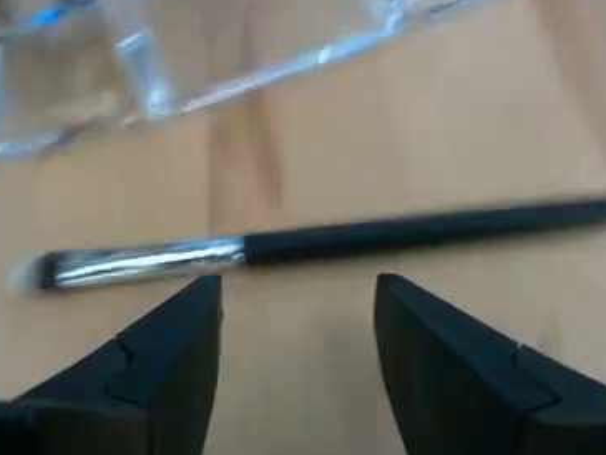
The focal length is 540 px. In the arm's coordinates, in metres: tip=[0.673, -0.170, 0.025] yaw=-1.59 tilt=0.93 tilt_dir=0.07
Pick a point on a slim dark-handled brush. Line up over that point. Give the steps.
Slim dark-handled brush: at (62, 269)
Going straight down, the gripper lands at: (302, 330)
Gap right in the picture ~ -0.060 m
Gap up in the picture ~ 0.018 m
Picture right, in the arm's axes = (cos(yaw), sin(yaw)) = (cos(-1.59), sin(-1.59)) = (-0.019, -1.000)
Picture up, in the arm's axes = (-sin(yaw), cos(yaw)) = (1.000, -0.019)
Move = gap right * picture right + gap up * picture up = -0.060 * (-0.019, -1.000) + 0.018 * (1.000, -0.019) = (0.019, 0.060) m
New position = tip + move = (0.673, -0.170) + (0.019, 0.060) = (0.692, -0.110) m
Length of the move = sqrt(0.019**2 + 0.060**2) = 0.063 m
Lined up to begin with (within 0.02 m)? 0.063 >= 0.02, so no
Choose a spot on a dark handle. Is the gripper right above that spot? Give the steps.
Dark handle: at (460, 226)
Going straight down, the gripper lands at: (302, 330)
Gap right in the picture ~ 0.039 m
Gap up in the picture ~ 0.022 m
Picture right, in the arm's axes = (cos(yaw), sin(yaw)) = (cos(-1.59), sin(-1.59)) = (-0.019, -1.000)
Picture up, in the arm's axes = (-sin(yaw), cos(yaw)) = (1.000, -0.019)
Move = gap right * picture right + gap up * picture up = 0.039 * (-0.019, -1.000) + 0.022 * (1.000, -0.019) = (0.021, -0.039) m
New position = tip + move = (0.673, -0.170) + (0.021, -0.039) = (0.694, -0.209) m
Length of the move = sqrt(0.021**2 + (-0.039)**2) = 0.044 m
Lined up (within 0.02 m)? 0.044 >= 0.02, so no
